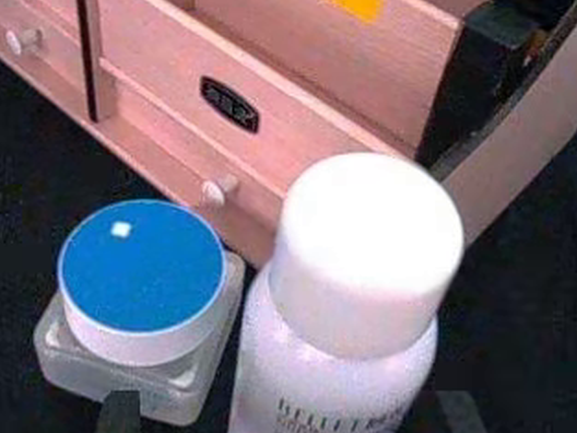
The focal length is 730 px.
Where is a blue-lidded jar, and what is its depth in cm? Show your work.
Location: (142, 277)
Opposite edges: (55, 274), (229, 335)
Size in the image = sqrt((229 - 55)**2 + (335 - 274)**2) = 184 px
Real size ~ 6.4 cm
Depth = focal length * real size / size in the image = 730 * 6.4 / 184 = 25.4 cm
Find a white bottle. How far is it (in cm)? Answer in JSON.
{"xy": [341, 332], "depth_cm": 14.0}
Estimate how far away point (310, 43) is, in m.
0.306
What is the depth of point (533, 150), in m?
0.307
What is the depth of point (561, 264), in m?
0.319
